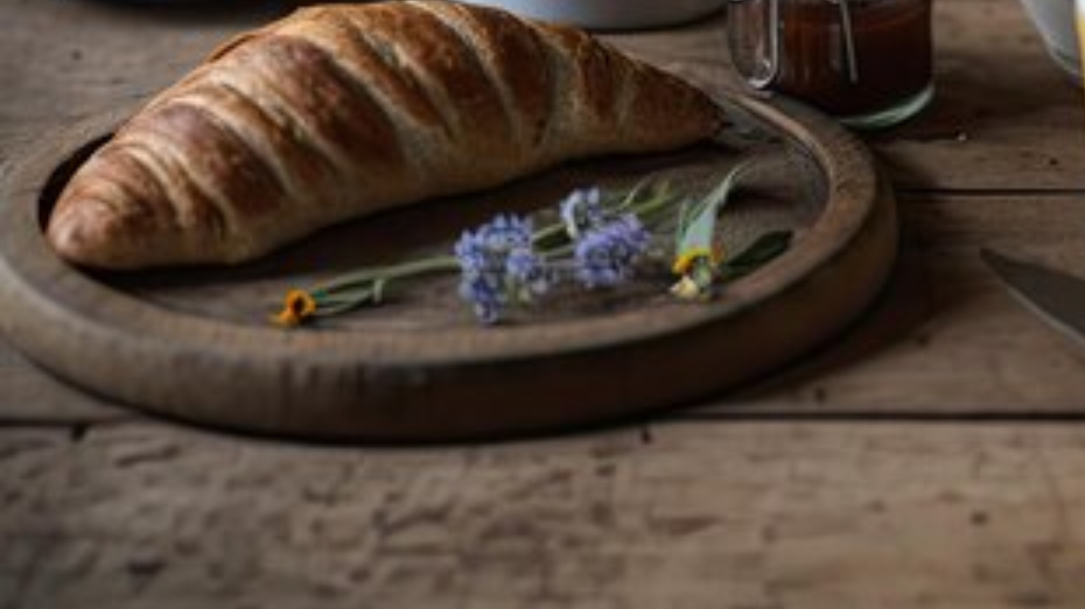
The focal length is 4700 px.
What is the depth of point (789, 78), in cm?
161.0
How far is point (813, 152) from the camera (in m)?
1.560
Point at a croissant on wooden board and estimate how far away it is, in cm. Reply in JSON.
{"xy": [355, 131], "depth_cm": 150.3}
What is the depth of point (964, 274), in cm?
151.8
